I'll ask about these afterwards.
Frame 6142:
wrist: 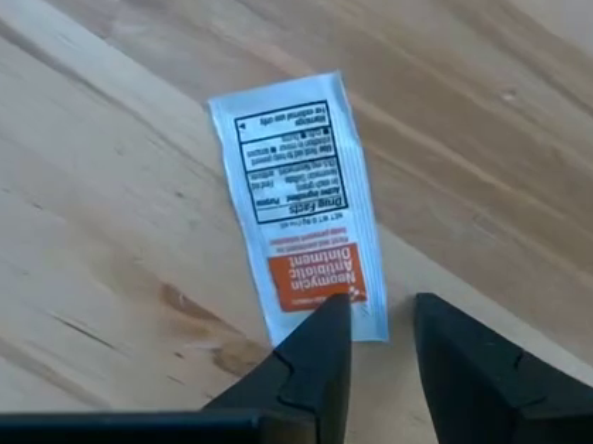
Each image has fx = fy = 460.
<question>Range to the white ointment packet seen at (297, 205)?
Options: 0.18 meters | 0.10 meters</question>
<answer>0.10 meters</answer>
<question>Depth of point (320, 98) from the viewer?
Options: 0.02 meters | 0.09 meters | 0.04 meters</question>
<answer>0.09 meters</answer>
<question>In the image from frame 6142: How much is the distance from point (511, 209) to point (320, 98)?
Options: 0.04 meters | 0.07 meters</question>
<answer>0.04 meters</answer>
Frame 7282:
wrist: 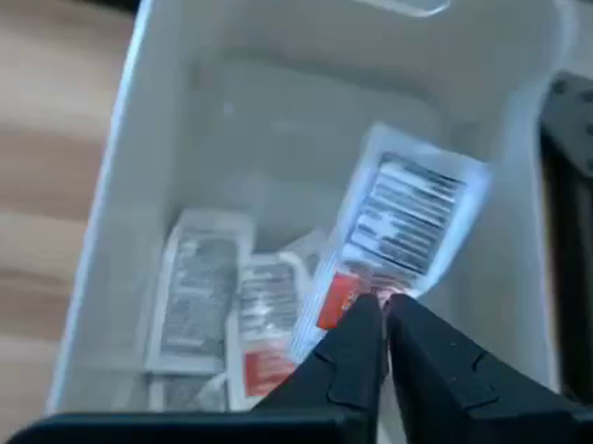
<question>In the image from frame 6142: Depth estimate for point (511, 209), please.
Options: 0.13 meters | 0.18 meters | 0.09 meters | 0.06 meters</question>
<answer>0.09 meters</answer>
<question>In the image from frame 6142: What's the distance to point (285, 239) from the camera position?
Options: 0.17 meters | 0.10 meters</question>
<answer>0.10 meters</answer>
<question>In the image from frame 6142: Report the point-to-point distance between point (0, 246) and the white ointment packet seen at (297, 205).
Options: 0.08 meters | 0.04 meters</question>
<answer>0.08 meters</answer>
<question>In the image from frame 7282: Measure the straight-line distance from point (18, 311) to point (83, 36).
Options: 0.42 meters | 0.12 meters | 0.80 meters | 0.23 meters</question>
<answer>0.12 meters</answer>
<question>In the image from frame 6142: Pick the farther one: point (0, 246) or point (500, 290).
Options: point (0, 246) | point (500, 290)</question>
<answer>point (0, 246)</answer>
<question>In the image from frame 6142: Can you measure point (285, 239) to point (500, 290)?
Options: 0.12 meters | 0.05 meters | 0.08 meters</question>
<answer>0.05 meters</answer>
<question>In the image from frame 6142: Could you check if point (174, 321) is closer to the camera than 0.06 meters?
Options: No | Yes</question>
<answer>No</answer>
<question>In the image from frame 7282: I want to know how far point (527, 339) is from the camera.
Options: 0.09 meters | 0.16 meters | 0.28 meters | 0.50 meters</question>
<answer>0.16 meters</answer>
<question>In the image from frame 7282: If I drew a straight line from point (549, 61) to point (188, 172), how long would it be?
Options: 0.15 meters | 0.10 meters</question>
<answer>0.15 meters</answer>
